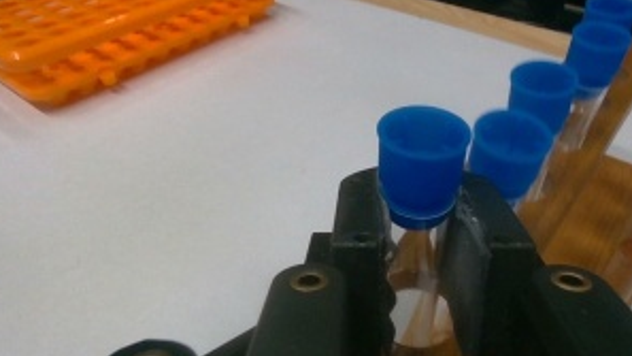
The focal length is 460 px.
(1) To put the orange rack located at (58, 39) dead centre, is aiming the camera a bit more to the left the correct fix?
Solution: Yes
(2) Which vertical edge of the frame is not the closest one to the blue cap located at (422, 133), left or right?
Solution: Left
